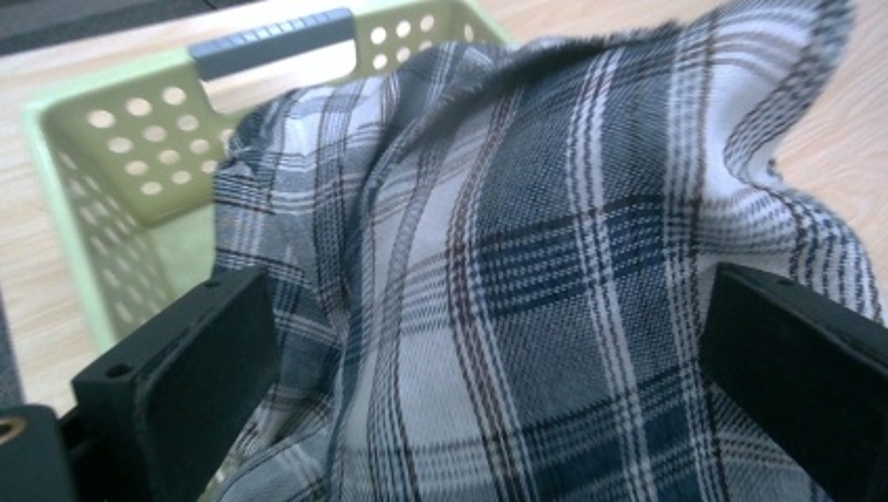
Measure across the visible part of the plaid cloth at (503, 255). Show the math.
Actual span ≈ 17.0 cm
Opposite edges: (218, 260), (861, 249)
Span in pixels = √((861 − 218)² + (260 − 249)²) = 643 px
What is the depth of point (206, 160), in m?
0.236
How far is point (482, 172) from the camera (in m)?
0.103
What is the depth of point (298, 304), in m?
0.168
